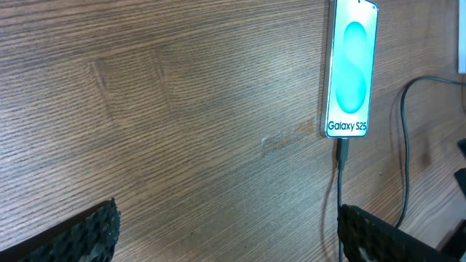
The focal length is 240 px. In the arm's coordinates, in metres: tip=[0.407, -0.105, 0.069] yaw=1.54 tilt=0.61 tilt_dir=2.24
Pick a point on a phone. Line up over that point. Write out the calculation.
Phone: at (353, 15)
Going straight down, the gripper lands at: (176, 171)
Gap right in the image ≈ 0.175 m
Gap up in the image ≈ 0.140 m
Image right, in the arm's axes = (cos(yaw), sin(yaw)) = (cos(1.54), sin(1.54)) = (0.031, 1.000)
Image up, in the arm's axes = (-sin(yaw), cos(yaw)) = (-1.000, 0.031)
Move = gap right × image right + gap up × image up = 0.175 × (0.031, 1.000) + 0.140 × (-1.000, 0.031) = (-0.135, 0.179) m
New position = tip + move = (0.407, -0.105) + (-0.135, 0.179) = (0.272, 0.074) m
Distance to move = √((-0.135)² + 0.179²) = 0.224 m
Already lined up (within 0.02 m)? 0.224 ≥ 0.02, so no
